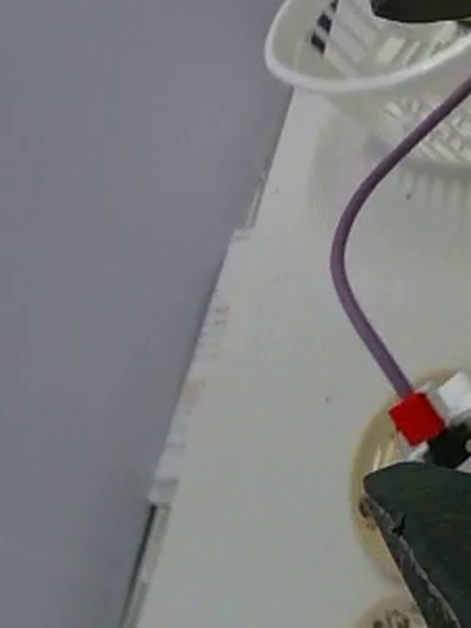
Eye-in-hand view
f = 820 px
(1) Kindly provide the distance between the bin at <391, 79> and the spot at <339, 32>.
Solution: 9.4 inches
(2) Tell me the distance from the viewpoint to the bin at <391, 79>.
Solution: 22.8 inches
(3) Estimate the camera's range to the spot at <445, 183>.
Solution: 28.6 inches
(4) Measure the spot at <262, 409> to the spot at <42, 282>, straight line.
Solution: 9.4 inches
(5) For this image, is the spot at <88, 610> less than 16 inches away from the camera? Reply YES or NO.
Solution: NO
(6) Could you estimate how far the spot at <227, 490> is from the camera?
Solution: 29.5 inches
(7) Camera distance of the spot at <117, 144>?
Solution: 34.2 inches
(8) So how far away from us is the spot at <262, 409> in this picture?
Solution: 30.1 inches
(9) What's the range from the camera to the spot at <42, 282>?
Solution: 31.1 inches
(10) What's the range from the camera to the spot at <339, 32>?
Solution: 31.1 inches
